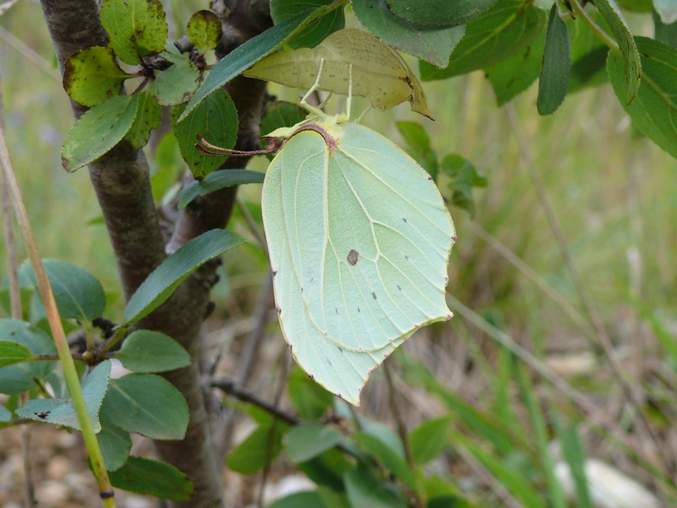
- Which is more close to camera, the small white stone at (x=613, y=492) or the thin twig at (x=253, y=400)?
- The thin twig is closest.
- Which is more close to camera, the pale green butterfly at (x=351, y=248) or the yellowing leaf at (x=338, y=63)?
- The yellowing leaf is closest.
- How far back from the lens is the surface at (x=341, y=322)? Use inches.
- The camera is 5.6 in from the surface at (x=341, y=322).
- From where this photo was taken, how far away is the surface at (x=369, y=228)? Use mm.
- Roughly 147 mm.
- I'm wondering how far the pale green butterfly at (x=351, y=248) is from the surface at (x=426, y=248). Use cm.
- 1.3 cm or so.
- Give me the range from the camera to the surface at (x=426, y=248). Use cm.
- 14.1 cm or so.
